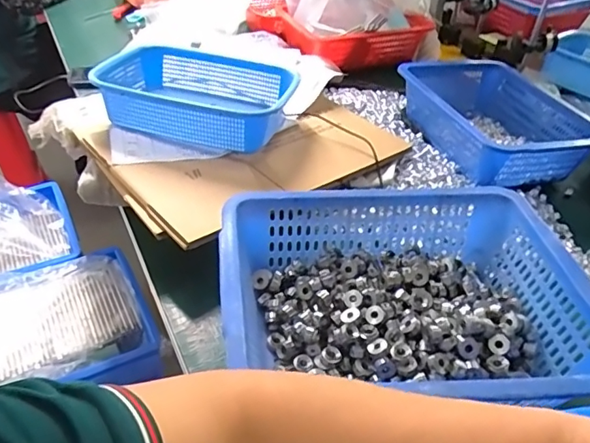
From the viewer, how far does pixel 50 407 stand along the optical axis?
23.6cm

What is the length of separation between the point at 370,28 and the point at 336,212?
0.586 m

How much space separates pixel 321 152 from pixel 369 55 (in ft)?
1.415

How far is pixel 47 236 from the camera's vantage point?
1155 millimetres

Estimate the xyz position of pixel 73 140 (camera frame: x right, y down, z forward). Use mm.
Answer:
(-374, -137, 844)

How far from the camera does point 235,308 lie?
1.477 feet

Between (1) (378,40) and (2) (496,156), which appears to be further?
(1) (378,40)

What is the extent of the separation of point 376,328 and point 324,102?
50.1cm

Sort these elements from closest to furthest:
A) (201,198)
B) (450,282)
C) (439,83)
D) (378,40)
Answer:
(450,282) → (201,198) → (439,83) → (378,40)

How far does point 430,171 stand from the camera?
81.0 cm

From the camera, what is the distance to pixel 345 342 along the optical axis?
0.530 m

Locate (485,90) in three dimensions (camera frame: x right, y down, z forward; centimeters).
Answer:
(35.8, -24.6, 98.6)

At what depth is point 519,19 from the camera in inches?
48.38

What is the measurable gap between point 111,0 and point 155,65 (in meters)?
0.717

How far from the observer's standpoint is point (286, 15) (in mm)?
1151

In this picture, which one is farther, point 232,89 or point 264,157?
point 232,89

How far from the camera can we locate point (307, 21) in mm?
1107

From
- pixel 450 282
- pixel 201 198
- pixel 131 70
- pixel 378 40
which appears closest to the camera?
pixel 450 282

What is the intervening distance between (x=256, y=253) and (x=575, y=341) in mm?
345

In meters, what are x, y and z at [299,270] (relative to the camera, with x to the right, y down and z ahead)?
(0.006, 0.061, 0.629)

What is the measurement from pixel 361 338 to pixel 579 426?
0.244 metres

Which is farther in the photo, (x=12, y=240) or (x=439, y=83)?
(x=12, y=240)

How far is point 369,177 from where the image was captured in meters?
0.772
